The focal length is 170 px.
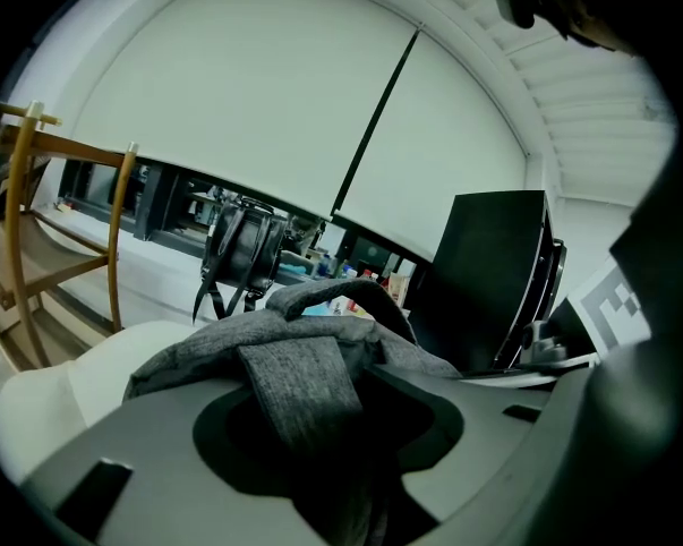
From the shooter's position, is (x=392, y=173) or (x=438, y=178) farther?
(x=438, y=178)

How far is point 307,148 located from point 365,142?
26.4 centimetres

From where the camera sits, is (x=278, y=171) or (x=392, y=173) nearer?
(x=278, y=171)

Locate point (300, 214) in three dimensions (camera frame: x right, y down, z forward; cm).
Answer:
(-17.0, -24.7, 68.9)

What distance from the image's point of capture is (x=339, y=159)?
64.7cm

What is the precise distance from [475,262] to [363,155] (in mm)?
617

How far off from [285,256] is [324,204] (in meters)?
0.75

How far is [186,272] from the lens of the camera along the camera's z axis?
1.550 feet

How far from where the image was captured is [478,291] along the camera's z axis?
0.44m

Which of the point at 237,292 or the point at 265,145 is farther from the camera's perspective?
the point at 265,145

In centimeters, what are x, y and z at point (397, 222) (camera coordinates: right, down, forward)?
(26.9, -24.5, 79.7)

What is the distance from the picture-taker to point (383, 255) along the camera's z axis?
1439 mm

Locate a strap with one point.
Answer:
(300, 375)

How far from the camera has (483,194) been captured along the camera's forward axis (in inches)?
19.22

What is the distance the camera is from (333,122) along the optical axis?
599mm

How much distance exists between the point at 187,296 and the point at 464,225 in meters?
0.97

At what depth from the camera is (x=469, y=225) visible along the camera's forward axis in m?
0.52

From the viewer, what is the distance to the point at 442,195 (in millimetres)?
850
